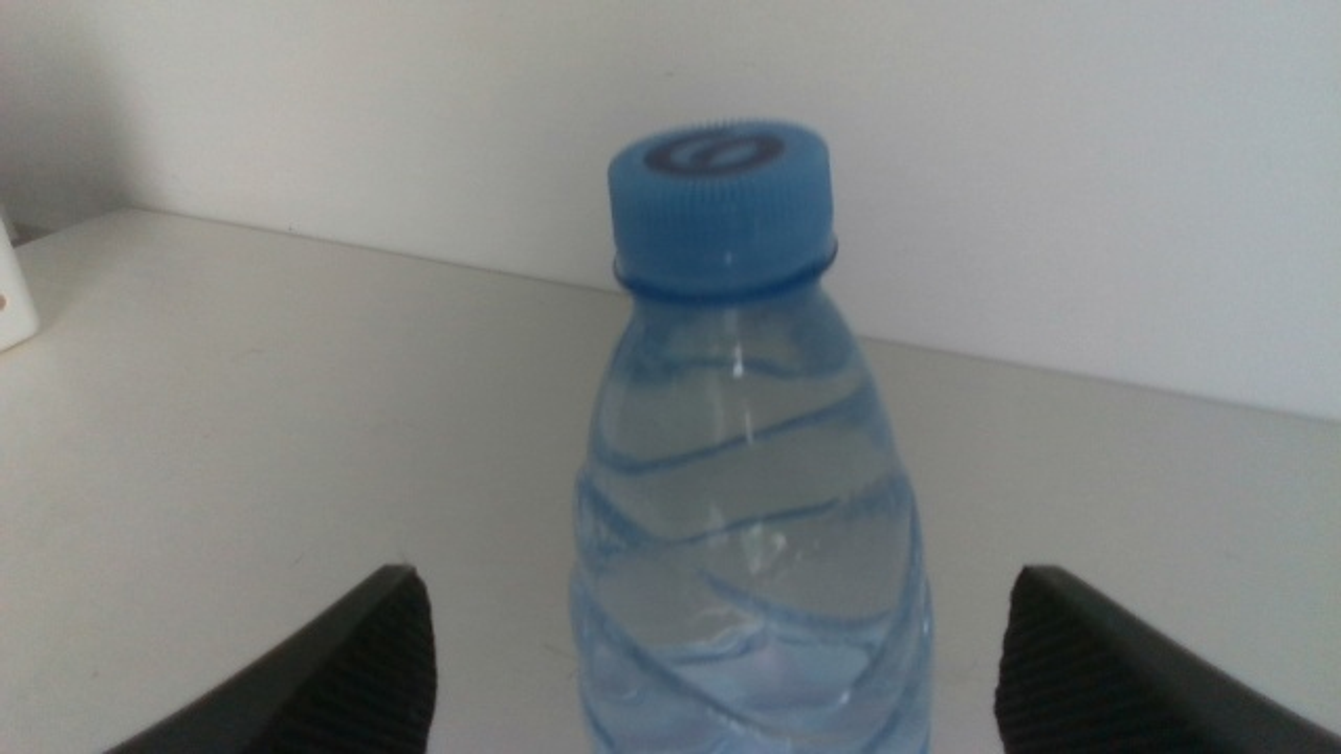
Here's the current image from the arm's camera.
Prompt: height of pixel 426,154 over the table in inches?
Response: 2.7

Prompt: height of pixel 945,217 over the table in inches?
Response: 2.5

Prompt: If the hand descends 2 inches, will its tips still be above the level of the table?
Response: Yes.

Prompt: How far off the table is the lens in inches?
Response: 8.0

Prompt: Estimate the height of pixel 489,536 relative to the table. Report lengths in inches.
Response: 0.0

